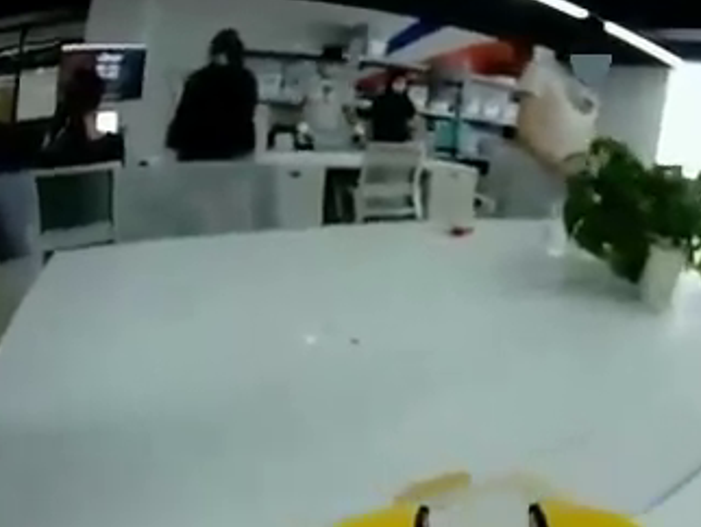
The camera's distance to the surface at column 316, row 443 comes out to 38 centimeters.
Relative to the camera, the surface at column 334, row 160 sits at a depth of 314 centimeters.
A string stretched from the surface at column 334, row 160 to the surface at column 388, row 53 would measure 288 centimeters.
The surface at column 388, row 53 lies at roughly 528 centimeters from the camera.
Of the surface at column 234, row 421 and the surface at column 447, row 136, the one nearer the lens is the surface at column 234, row 421.
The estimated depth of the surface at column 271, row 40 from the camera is 487 centimeters.
